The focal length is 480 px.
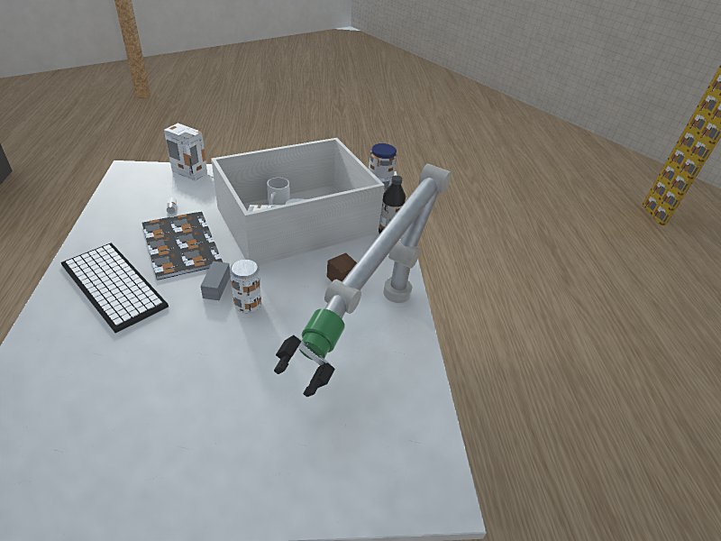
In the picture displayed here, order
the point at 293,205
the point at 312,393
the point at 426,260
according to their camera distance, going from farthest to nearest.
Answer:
the point at 426,260
the point at 293,205
the point at 312,393

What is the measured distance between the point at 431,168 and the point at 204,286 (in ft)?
2.01

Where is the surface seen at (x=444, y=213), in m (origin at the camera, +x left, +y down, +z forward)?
(-0.490, -0.333, 2.813)

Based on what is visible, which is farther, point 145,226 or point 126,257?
point 145,226

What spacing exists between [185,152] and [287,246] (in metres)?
0.52

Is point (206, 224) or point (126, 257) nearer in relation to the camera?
point (126, 257)

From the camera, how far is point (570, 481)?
1.65 m

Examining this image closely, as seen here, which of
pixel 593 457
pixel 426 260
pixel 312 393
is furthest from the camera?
pixel 426 260

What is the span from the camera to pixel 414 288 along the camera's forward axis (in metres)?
1.30

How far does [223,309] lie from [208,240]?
26.5cm

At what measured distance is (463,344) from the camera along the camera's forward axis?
2.07m

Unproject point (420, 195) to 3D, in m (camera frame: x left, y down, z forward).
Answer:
(-0.137, -0.172, 1.110)

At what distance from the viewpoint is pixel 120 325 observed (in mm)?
1099

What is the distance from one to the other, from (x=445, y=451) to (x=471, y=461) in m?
0.82

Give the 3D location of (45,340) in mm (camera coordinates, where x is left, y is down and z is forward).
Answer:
(694, 154, 1067)

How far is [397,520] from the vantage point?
0.85 m

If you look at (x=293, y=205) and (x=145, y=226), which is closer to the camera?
(x=293, y=205)

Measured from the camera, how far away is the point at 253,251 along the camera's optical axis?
1272 mm

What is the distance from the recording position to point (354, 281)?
1.03m

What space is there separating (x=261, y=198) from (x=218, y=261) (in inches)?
14.20

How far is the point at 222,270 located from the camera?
1.22 m

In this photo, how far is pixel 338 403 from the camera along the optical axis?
1.01 metres

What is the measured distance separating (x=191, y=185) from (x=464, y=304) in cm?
131.6
